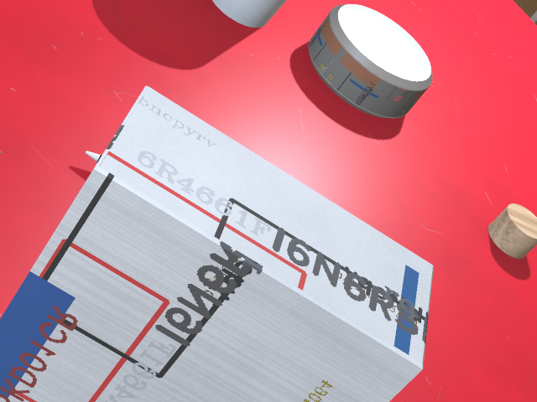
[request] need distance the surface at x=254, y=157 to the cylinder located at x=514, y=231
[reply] The distance of the surface at x=254, y=157 from the cylinder located at x=514, y=231 is about 43.8cm.
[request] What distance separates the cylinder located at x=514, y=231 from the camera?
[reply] The cylinder located at x=514, y=231 is at a depth of 68.3cm.
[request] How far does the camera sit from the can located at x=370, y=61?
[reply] From the viewpoint of this photo, the can located at x=370, y=61 is 69.9cm away.
